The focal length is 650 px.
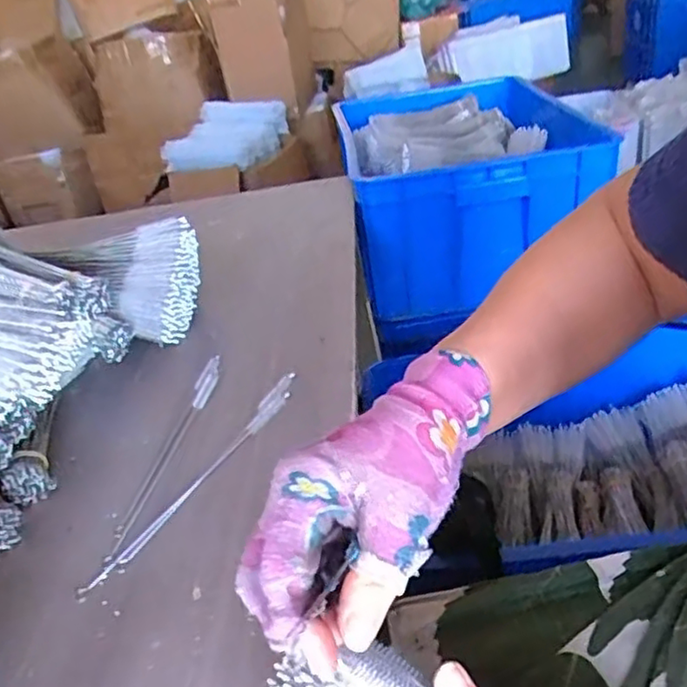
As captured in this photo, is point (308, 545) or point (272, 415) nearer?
point (308, 545)

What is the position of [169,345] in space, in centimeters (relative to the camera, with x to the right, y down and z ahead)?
(-18.8, 0.3, 71.2)

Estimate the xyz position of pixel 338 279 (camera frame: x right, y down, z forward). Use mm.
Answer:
(-6, -78, 808)

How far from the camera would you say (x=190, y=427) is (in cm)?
57.3

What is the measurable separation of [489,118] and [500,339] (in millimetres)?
974

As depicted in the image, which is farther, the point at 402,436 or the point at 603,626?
the point at 603,626

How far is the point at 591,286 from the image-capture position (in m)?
0.35

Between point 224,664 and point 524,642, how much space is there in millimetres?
201

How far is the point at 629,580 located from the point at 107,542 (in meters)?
0.37

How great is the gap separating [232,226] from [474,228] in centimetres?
37.1

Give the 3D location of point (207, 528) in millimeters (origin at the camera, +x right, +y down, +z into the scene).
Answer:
(-97, 133, 461)

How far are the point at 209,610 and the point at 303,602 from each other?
0.570 ft

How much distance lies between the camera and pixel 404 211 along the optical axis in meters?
0.96

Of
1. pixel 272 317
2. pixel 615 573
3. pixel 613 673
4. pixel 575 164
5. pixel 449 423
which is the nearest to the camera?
pixel 449 423

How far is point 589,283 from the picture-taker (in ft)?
1.13

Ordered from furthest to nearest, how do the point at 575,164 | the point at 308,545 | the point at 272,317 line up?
1. the point at 575,164
2. the point at 272,317
3. the point at 308,545

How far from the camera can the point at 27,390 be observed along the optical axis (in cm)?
49.2

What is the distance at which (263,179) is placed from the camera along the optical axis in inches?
87.18

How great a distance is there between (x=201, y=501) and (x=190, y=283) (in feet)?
1.10

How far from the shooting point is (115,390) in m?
0.65

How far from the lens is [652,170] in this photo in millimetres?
331

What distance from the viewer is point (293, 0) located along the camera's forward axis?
2.46 m

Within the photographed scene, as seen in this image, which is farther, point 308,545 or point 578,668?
point 578,668
